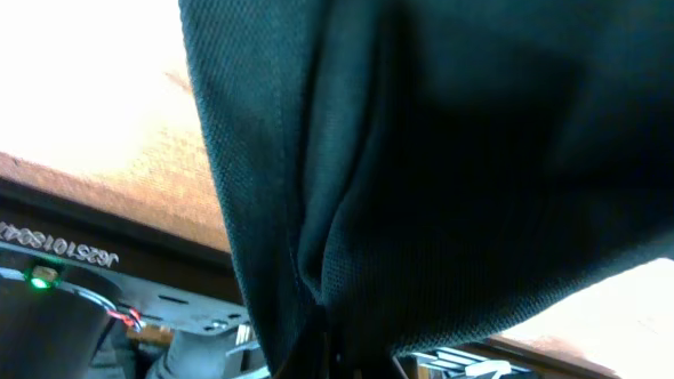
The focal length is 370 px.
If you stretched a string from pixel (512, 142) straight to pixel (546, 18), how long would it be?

3.9 cm

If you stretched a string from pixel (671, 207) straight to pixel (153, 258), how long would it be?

21.1 cm

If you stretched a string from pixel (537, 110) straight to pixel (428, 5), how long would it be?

4.9 cm

